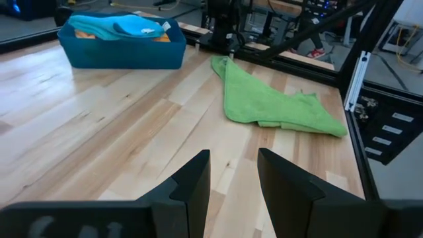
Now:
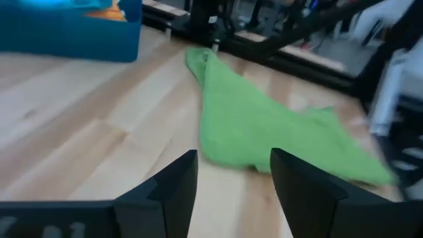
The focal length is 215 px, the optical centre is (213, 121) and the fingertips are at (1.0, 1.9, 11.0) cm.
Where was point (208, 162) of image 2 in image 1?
[228, 120]
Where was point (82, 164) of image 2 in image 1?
[161, 119]
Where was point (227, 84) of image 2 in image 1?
[240, 79]
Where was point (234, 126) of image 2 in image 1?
[245, 103]
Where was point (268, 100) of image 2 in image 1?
[269, 89]
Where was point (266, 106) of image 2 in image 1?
[267, 92]
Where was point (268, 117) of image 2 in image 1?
[267, 98]
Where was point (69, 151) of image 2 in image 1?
[153, 113]
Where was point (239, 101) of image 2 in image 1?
[248, 89]
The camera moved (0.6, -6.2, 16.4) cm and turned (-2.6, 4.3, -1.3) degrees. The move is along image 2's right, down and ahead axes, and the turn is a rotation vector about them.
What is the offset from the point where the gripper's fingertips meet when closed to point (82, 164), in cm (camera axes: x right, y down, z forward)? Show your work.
Same point in image 1: (161, 119)
Lens distortion: small
Without the rotation = (161, 119) rotated by (2.6, -4.3, 1.3) degrees = (144, 108)
Parallax in x = 144 - 82 = 62 px
Pixels from centre = 144 - 213 = -69 px
Depth = (focal length · move right - pixels from centre · move ahead) / parallax = (215 · 0.6 - (-69) · 16.4) / 62 = (129 - (-1131.6)) / 62 = 1260.6 / 62 = 20.3 cm
Right of the camera = (x - centre x) · depth / focal length = (82 - 213) · 20.3 / 215 = -12.4 cm
Down from the camera = (y - centre y) · depth / focal length = (164 - 121) · 20.3 / 215 = 4.1 cm
Offset = (right, down, depth) - fingertips = (-12.4, 4.1, 20.3) - (1.0, 1.9, 11.0) = (-13.4, 2.2, 9.3) cm
Is that point where the fingertips would close? no
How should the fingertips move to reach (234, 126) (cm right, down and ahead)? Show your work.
Same point in image 1: (245, 103)
Lens distortion: small
Without the rotation = (245, 103) rotated by (2.6, -4.3, 1.3) degrees = (229, 94)
Parallax in y = 94 - 126 = -32 px
Pixels from centre = 94 - 121 = -27 px
Depth = (focal length · move down - pixels from centre · move ahead) / parallax = (215 · (-6.2) - (-27) · 16.4) / (-32) = (-1333 - (-442.8)) / (-32) = -890.2 / (-32) = 27.8 cm
Right of the camera = (x - centre x) · depth / focal length = (234 - 213) · 27.8 / 215 = 2.7 cm
Down from the camera = (y - centre y) · depth / focal length = (126 - 121) · 27.8 / 215 = 0.6 cm
Offset = (right, down, depth) - fingertips = (2.7, 0.6, 27.8) - (1.0, 1.9, 11.0) = (1.7, -1.3, 16.8) cm
Is that point where the fingertips would close? no
